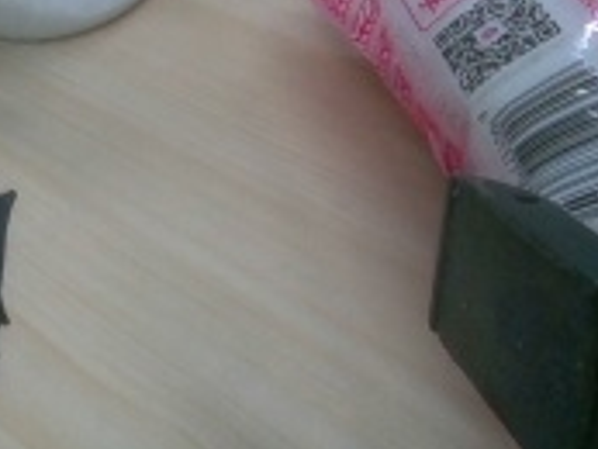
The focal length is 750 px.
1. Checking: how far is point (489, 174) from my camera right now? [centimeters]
Roughly 15.6 cm from the viewpoint.
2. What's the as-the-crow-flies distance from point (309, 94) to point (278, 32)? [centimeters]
Straight line: 3.0 cm.
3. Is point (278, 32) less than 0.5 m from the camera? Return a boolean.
true
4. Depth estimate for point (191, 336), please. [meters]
Point (191, 336) sits about 0.167 m away.
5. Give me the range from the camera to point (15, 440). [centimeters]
Approximately 15.2 cm.
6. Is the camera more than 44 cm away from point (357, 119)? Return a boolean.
false
